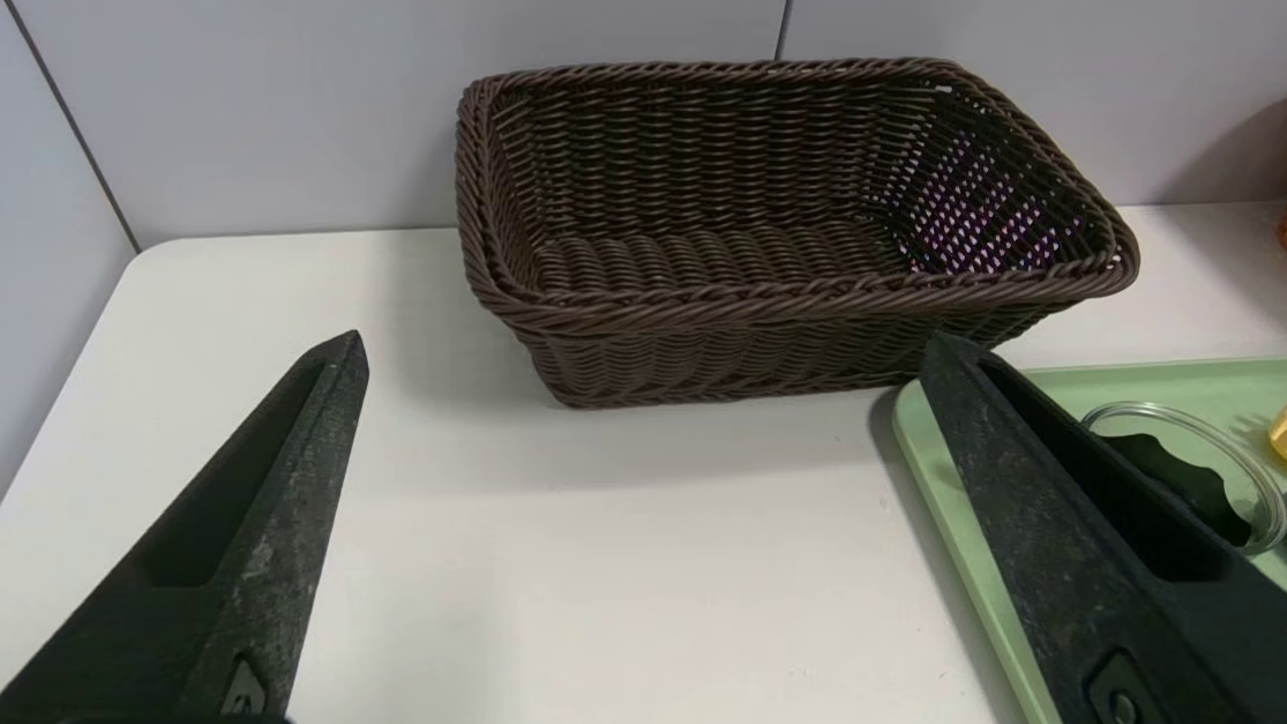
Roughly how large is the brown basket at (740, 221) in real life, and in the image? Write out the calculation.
True span ≈ 29.8 cm
Edges: (463, 243), (1112, 208)
Span in pixels = √((1112 − 463)² + (243 − 208)²) = 650 px
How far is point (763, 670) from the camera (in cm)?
29.5
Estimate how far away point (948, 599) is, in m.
0.316
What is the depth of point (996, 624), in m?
0.294
